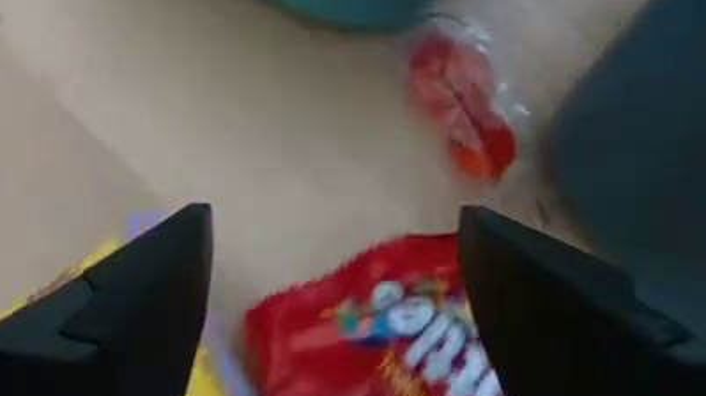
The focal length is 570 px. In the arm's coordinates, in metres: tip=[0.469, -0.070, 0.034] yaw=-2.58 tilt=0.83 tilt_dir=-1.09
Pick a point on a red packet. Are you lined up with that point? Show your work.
Red packet: pixel (397, 327)
Where the gripper would land, going straight down: (311, 268)
Offset right in the picture ≈ 0.017 m
Offset up in the picture ≈ -0.016 m
Picture right, in the arm's axes = (cos(yaw), sin(yaw)) = (cos(-2.58), sin(-2.58)) = (-0.846, -0.533)
Picture up, in the arm's axes = (-sin(yaw), cos(yaw)) = (0.533, -0.846)
Move = offset right × picture right + offset up × picture up = 0.017 × (-0.846, -0.533) + (-0.016) × (0.533, -0.846) = (-0.023, 0.004) m
Goal = tip + move = (0.469, -0.070) + (-0.023, 0.004) = (0.446, -0.066) m
Length of the move = √((-0.023)² + 0.004²) = 0.023 m
Lined up (within 0.02 m)? 0.023 ≥ 0.02, so no
